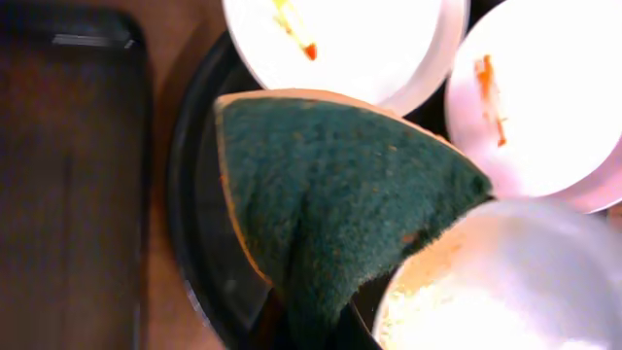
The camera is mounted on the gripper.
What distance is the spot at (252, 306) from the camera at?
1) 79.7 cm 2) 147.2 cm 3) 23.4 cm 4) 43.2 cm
3
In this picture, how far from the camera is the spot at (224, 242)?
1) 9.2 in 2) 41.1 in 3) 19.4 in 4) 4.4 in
1
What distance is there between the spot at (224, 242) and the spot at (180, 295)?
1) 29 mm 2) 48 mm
2
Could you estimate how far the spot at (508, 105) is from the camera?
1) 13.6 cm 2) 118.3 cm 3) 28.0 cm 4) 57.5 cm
3
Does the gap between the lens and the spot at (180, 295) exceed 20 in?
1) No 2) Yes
1
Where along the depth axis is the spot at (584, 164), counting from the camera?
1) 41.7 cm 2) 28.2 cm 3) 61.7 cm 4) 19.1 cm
2
